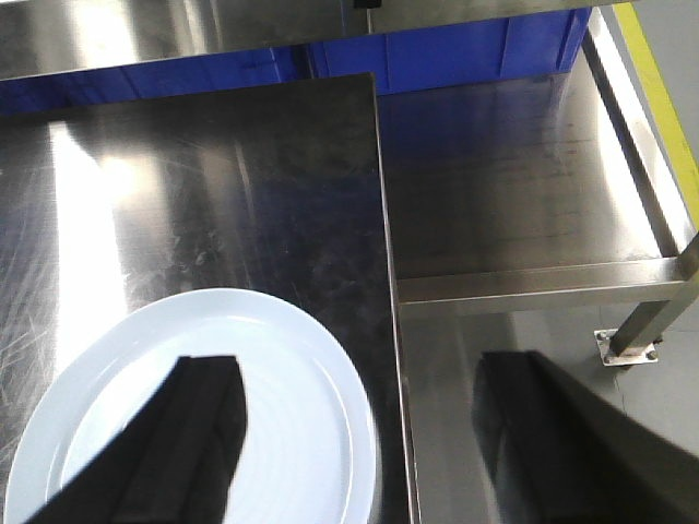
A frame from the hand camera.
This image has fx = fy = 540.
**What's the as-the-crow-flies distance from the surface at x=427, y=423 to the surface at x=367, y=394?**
81.4 centimetres

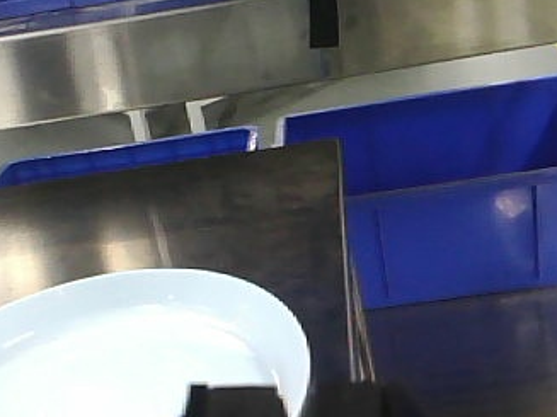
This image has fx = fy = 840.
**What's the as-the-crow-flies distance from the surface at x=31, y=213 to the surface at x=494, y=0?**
32.6 centimetres

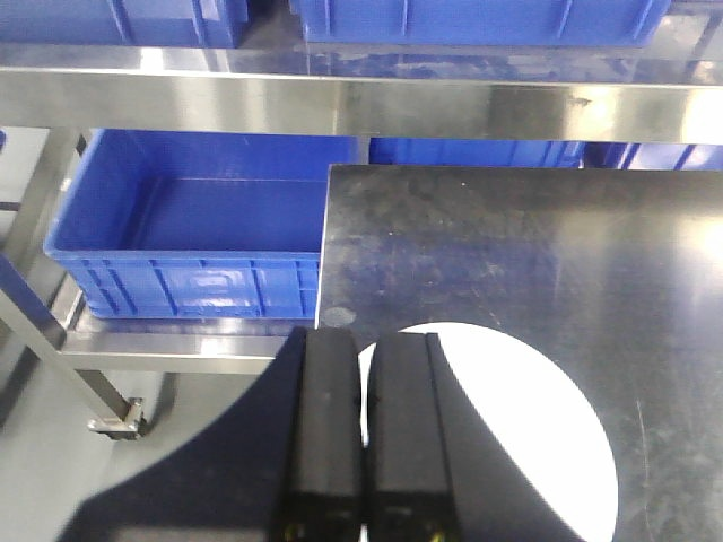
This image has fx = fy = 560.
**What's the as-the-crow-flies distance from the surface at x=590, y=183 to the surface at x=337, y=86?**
24.9 centimetres

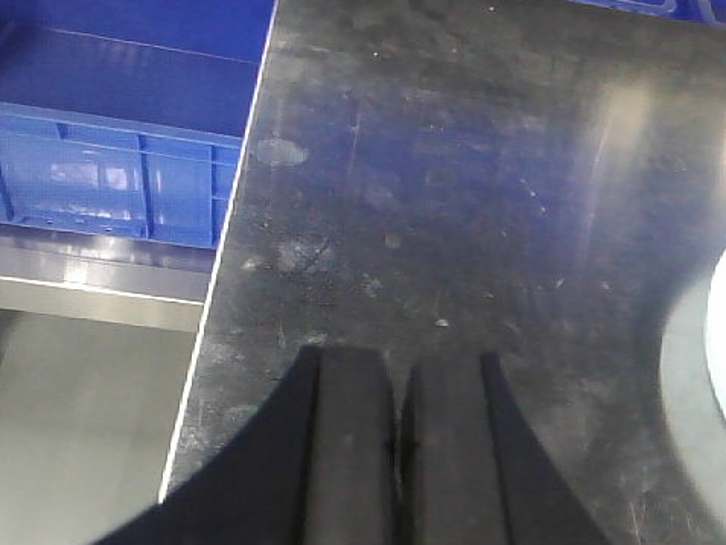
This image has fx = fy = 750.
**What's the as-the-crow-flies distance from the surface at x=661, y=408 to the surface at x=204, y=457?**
17.3 centimetres

